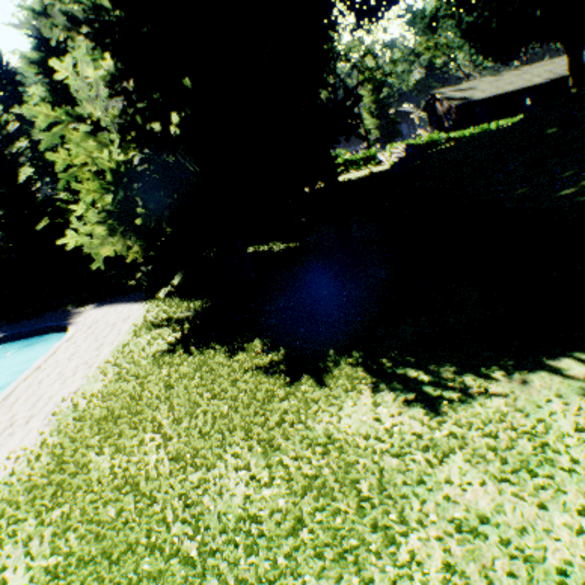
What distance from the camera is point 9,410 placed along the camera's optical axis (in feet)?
38.5

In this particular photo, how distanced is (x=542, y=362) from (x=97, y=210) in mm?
13575

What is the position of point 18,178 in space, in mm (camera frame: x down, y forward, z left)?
(-6589, 25678, 15976)

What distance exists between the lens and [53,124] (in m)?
23.1

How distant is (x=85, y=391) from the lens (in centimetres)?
1187

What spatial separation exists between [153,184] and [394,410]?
9.11 m

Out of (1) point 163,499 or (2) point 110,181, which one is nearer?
(1) point 163,499

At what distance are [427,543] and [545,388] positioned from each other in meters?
3.64

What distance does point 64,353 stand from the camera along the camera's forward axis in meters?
15.2

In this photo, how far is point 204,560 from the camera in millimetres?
6187

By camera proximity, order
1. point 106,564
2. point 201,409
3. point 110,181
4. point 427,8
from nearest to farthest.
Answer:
1. point 106,564
2. point 201,409
3. point 110,181
4. point 427,8

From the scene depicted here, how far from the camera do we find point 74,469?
8.55 meters

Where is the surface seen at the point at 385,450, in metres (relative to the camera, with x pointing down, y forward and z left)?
(2.24, 7.58, -1.27)

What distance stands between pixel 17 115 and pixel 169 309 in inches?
1524

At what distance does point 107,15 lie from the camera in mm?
13857

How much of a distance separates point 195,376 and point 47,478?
3820 mm

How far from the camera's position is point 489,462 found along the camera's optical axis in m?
7.03

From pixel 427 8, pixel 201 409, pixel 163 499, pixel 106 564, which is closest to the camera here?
pixel 106 564

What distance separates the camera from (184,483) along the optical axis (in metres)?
7.73

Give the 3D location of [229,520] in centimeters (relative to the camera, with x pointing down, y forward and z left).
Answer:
(302, 680, 89)

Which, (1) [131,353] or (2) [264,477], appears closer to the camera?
(2) [264,477]

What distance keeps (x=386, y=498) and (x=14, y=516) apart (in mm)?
5807

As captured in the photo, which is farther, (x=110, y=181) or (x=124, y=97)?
(x=124, y=97)
